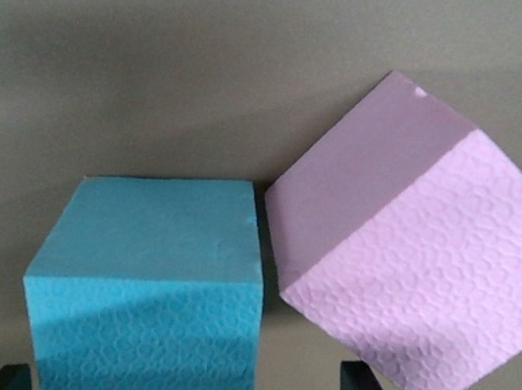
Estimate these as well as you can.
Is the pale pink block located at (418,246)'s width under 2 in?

No

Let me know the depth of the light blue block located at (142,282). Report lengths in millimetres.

Approximately 128 mm

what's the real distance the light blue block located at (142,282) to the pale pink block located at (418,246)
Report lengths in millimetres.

Approximately 65 mm

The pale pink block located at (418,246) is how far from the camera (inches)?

Approximately 4.7 in

